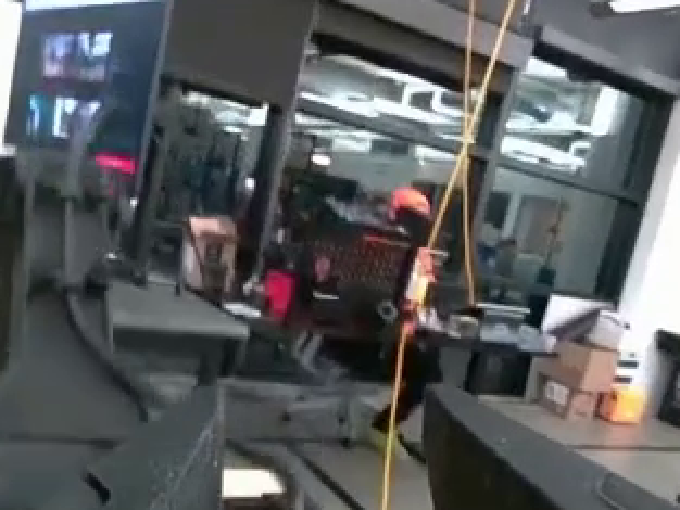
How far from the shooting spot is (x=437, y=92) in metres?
4.289

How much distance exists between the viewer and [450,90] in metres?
4.327

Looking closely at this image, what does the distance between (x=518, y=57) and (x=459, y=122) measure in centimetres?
53.3

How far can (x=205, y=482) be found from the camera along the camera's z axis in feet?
0.267

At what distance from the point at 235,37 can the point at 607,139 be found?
296.2 centimetres

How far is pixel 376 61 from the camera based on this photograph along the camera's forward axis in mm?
4069

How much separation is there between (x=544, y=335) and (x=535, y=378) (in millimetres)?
2173

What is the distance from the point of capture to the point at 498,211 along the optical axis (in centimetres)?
492.6

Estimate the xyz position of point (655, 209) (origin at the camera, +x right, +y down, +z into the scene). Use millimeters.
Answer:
(2225, -316, 5296)

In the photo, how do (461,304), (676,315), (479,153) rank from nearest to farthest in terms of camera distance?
(461,304) → (479,153) → (676,315)

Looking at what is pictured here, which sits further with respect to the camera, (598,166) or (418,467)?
(598,166)

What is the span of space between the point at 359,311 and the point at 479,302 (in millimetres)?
702

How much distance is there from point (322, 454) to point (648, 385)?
2.906 metres

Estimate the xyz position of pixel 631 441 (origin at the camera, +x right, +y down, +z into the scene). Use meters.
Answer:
(1.822, 1.186, 4.590)

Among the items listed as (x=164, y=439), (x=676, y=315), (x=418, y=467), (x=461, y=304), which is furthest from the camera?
(x=676, y=315)

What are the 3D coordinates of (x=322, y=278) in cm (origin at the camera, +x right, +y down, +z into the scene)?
(-6.4, 8.3, 239.6)

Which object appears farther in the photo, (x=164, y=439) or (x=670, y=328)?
(x=670, y=328)

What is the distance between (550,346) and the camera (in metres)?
3.124

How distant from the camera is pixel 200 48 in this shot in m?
3.527

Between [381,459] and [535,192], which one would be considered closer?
[381,459]

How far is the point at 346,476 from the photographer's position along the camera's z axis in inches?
121.03

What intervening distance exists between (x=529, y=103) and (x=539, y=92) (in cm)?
11.5

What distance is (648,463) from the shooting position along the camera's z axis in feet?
13.798
